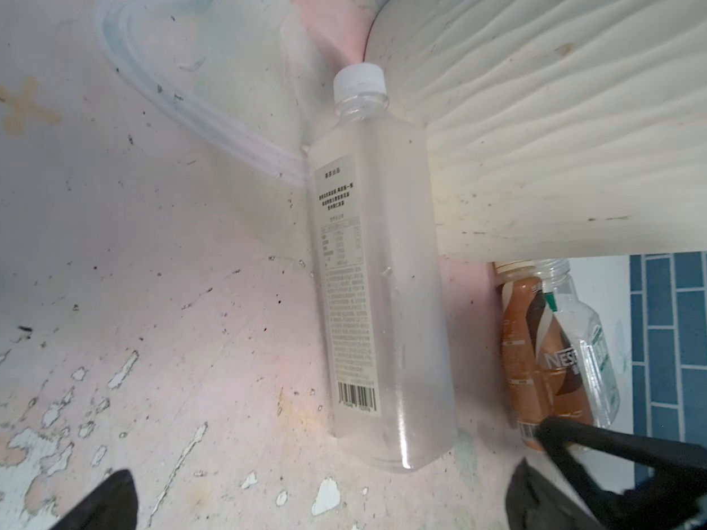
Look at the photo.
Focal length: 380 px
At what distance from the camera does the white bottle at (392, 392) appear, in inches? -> 7.4 inches
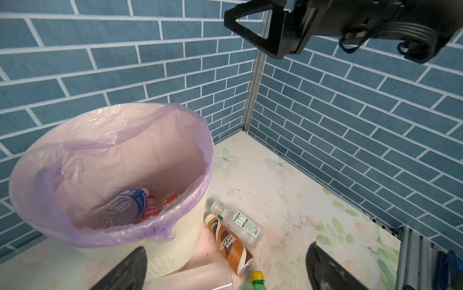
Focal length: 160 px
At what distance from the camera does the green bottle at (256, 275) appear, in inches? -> 15.1 inches
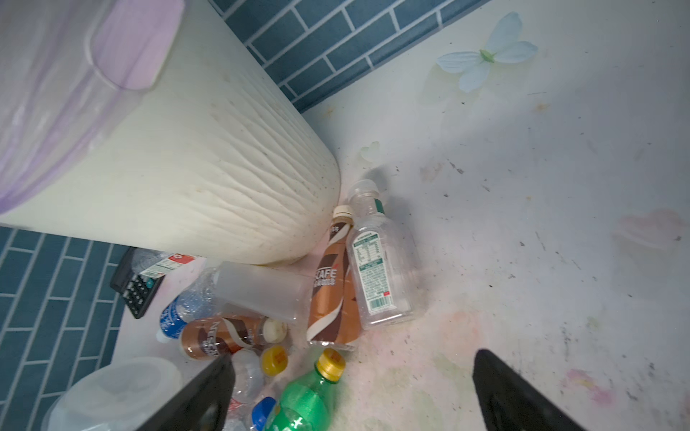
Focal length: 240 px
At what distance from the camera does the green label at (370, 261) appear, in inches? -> 9.9 inches
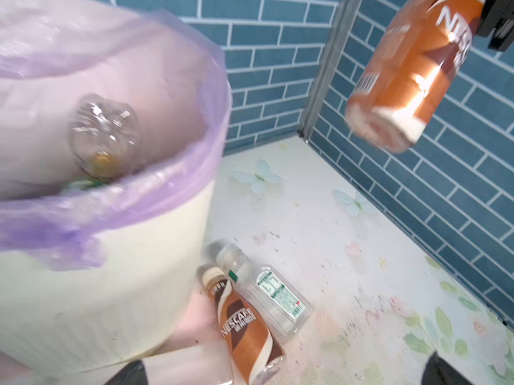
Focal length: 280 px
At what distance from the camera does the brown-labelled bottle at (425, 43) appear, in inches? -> 7.2 inches
